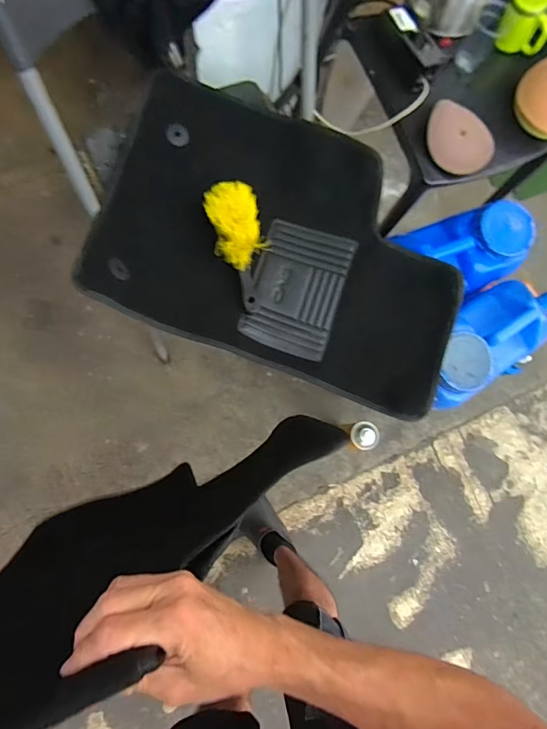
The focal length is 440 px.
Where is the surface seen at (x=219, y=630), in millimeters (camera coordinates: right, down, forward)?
(-37, 181, 290)

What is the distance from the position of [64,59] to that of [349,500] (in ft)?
4.54

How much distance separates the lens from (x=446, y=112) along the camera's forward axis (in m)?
0.83

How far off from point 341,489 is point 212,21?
1106mm

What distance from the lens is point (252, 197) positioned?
30.82 inches

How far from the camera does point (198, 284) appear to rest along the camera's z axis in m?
0.94

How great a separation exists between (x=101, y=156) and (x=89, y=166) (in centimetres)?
2.8

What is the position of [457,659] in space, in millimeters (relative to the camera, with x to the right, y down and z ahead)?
(480, 771, 1113)

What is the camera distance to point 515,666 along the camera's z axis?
1142 mm

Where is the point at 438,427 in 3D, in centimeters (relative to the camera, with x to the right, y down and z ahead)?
(45.9, 17.7, 122.1)

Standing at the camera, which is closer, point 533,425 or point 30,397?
point 30,397

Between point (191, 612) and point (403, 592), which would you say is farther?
point (403, 592)

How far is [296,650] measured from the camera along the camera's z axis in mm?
313

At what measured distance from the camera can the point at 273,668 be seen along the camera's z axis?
0.30 meters

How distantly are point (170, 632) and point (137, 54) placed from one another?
0.85 meters

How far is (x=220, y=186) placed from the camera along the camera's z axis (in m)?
0.78

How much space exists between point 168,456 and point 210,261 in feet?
1.64

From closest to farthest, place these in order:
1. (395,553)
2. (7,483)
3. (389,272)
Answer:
(389,272) → (7,483) → (395,553)

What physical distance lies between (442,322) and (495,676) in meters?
1.01

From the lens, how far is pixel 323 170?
0.82 metres

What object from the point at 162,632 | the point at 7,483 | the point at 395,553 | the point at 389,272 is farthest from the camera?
the point at 395,553

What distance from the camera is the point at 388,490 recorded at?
3.862 ft
